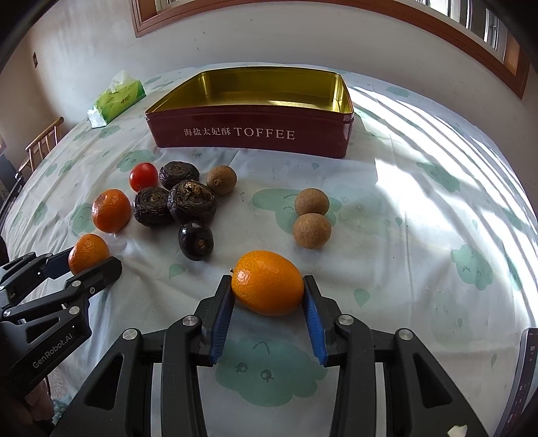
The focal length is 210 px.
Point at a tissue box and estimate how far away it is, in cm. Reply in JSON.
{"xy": [124, 91], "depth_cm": 31.4}
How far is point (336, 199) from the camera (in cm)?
16.5
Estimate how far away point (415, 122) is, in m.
0.26
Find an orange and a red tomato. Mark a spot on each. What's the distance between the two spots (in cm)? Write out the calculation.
Orange: at (268, 282), depth ~ 9.8 cm
Red tomato: at (144, 175), depth ~ 16.4 cm
Difference in the image plane ~ 13.8 cm
Depth difference = 16.4 - 9.8 = 6.6 cm
Straight-line distance = sqrt(difference in the image plane**2 + depth difference**2) = sqrt(13.8**2 + 6.6**2) = 15.3 cm
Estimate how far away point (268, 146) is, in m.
0.20
